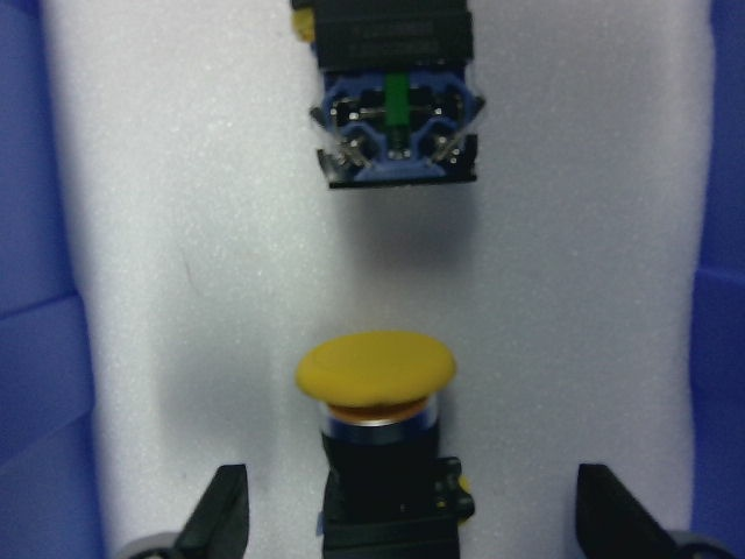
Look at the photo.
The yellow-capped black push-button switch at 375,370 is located 4.9 centimeters from the end effector's fingertips.
